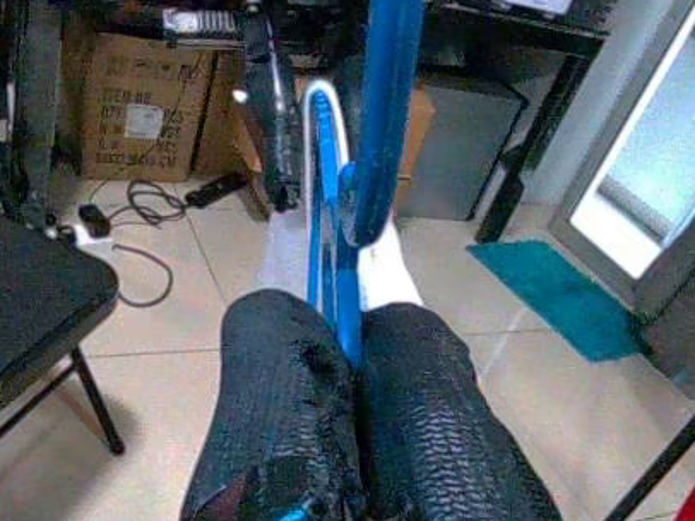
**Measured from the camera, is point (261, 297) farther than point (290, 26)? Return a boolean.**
False

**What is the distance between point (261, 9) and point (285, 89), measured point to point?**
4.0 centimetres.

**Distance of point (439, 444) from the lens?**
6.4 centimetres.

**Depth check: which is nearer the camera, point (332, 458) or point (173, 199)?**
Point (332, 458).

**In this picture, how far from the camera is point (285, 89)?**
21.9 centimetres.

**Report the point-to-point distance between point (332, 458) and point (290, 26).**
20.9 centimetres.

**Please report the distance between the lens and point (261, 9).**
23.9 centimetres.

